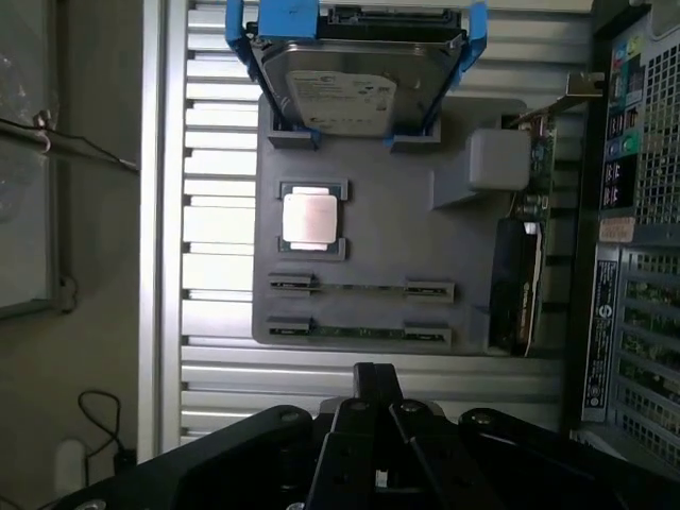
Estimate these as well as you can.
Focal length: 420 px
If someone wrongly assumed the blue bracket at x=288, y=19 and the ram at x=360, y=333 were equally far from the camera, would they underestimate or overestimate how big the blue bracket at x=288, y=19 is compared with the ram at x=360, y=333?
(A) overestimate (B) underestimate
A
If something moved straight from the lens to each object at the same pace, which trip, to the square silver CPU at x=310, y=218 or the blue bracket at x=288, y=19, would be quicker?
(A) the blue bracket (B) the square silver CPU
A
